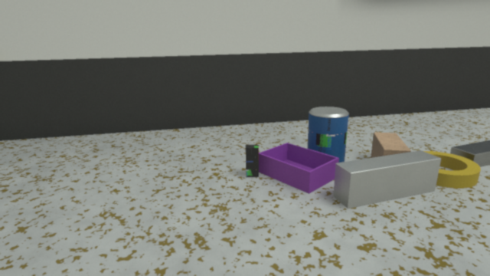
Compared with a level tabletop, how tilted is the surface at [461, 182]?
Approx. 90°.

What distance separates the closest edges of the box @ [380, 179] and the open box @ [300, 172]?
Approx. 3 centimeters.

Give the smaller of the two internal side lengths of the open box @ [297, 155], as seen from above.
Approx. 8 centimeters.

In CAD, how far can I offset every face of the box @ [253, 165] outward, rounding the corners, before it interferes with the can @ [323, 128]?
Approx. 11 centimeters.

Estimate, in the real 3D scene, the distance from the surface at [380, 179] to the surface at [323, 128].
Approx. 14 centimeters.

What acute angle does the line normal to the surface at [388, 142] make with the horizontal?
Approx. 90°.

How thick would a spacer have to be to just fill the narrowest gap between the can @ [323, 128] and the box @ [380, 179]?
Approx. 9 centimeters.

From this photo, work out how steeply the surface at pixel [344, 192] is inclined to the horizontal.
Approx. 90°.

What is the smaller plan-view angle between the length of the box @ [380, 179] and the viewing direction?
Approx. 74°.

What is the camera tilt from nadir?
Approx. 72°.

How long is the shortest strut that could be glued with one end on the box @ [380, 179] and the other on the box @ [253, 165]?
Approx. 14 centimeters.

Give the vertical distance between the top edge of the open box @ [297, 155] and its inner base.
Approx. 4 centimeters.

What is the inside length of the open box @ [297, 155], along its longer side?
Approx. 11 centimeters.

